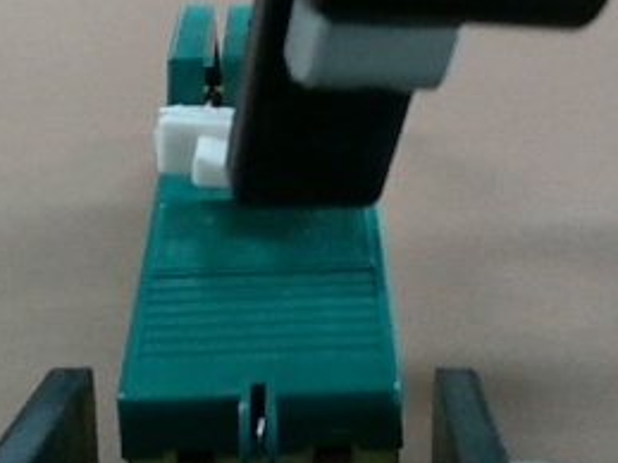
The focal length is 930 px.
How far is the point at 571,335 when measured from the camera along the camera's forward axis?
19.0 centimetres

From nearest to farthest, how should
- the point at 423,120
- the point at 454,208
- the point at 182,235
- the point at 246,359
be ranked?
the point at 246,359, the point at 182,235, the point at 454,208, the point at 423,120

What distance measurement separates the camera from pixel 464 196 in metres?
0.23

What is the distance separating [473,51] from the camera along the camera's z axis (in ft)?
0.94

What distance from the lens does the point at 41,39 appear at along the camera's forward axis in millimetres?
300

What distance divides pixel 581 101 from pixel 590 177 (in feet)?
0.13

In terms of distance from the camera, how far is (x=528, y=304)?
0.20m

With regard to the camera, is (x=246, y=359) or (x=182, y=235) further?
(x=182, y=235)

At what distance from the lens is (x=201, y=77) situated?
189 mm

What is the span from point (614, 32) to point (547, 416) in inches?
6.62

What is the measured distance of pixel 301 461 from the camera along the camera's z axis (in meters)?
0.15

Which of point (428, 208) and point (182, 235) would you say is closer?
point (182, 235)

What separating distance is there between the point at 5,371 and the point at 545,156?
0.14m

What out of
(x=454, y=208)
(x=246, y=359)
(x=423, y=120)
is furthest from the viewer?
(x=423, y=120)

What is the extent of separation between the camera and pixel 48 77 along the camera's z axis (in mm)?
280

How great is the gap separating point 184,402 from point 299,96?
48mm

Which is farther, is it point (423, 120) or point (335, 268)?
point (423, 120)

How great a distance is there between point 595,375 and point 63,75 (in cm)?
18.1

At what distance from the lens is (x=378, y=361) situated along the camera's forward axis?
0.478 feet

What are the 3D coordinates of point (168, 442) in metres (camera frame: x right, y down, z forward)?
(-0.021, 0.031, 0.145)

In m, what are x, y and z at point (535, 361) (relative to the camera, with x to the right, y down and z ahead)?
(0.044, 0.025, 0.184)

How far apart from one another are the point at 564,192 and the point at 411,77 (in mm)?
117

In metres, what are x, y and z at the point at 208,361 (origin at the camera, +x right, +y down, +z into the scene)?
(-0.015, 0.020, 0.147)
